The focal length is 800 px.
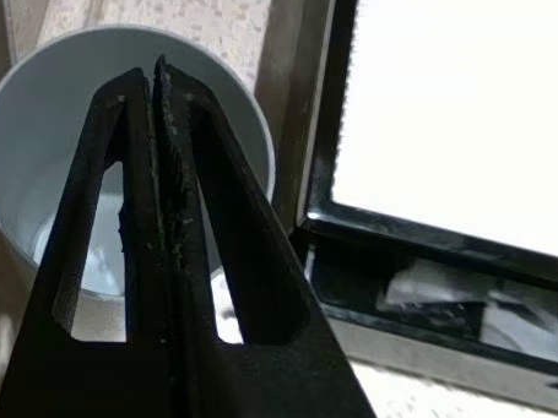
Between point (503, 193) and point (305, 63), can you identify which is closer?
point (503, 193)

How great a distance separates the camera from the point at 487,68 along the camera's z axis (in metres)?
0.291

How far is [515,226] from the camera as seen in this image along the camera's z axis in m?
0.270

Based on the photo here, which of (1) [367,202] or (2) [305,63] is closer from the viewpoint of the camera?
(1) [367,202]

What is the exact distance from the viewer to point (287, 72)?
342mm

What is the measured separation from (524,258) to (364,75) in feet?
0.247

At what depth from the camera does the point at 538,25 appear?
0.992ft

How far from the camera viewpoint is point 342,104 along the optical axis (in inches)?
10.76

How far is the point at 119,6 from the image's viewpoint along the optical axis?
33.8 centimetres

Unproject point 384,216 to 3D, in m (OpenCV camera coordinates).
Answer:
(0.031, 0.002, 0.261)

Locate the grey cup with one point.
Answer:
[49, 114]

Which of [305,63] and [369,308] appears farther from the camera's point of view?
[305,63]

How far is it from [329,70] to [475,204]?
0.206 ft

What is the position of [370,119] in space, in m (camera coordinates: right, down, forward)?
(0.028, -0.030, 0.273)

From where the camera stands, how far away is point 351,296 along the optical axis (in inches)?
10.70

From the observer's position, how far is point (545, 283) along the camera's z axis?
0.887 ft

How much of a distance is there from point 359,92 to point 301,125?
0.085 ft
